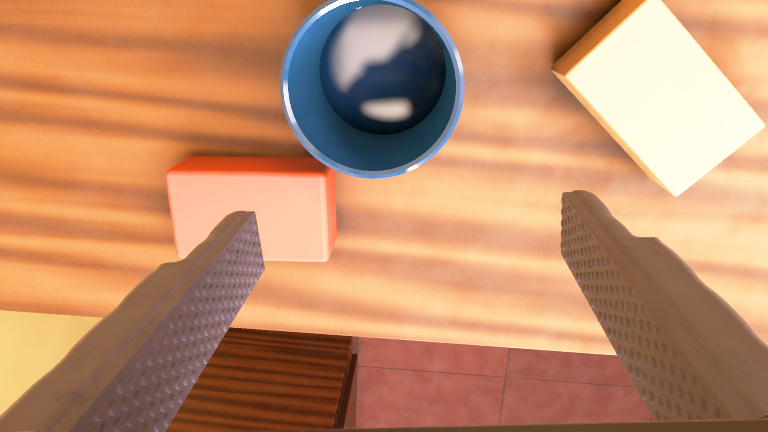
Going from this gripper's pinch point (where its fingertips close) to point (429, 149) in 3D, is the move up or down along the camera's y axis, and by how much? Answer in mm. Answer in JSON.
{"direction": "up", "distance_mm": 39}

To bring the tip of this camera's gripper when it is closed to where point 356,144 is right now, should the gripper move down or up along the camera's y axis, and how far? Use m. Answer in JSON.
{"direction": "up", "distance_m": 0.048}

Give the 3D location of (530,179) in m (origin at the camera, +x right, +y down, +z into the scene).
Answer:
(0.096, -0.024, 0.374)

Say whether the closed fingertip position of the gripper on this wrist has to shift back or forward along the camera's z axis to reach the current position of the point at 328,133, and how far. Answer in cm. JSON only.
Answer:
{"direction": "forward", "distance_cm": 11.3}

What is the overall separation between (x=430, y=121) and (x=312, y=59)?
7.7 cm

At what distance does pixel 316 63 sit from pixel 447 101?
8.6 centimetres

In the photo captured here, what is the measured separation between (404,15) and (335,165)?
0.11 metres

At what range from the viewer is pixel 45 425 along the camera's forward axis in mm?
100

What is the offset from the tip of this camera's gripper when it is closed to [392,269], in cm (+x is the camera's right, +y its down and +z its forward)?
(-0.2, 3.2, 19.5)

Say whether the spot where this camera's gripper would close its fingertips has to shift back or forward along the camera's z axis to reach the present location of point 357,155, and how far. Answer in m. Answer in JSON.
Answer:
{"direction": "forward", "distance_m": 0.106}

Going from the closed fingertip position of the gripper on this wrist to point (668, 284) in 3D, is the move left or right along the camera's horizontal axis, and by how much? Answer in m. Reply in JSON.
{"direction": "right", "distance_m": 0.056}

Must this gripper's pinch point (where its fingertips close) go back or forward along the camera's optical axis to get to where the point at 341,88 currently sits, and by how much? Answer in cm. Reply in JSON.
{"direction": "forward", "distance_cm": 14.8}

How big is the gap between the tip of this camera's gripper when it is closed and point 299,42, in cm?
12.2

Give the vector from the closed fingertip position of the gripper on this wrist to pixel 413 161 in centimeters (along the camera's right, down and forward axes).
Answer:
(0.6, -3.3, 7.9)

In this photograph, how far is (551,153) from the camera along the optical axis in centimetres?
36.7

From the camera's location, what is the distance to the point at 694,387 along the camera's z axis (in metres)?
0.10

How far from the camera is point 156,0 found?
0.35 meters

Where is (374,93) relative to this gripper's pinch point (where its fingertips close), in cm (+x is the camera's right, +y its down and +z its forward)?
(-1.4, -8.2, 14.7)

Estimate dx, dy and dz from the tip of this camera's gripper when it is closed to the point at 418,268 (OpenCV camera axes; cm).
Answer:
(1.6, 3.1, 19.3)

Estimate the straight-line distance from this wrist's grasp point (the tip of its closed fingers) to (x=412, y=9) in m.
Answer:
0.12
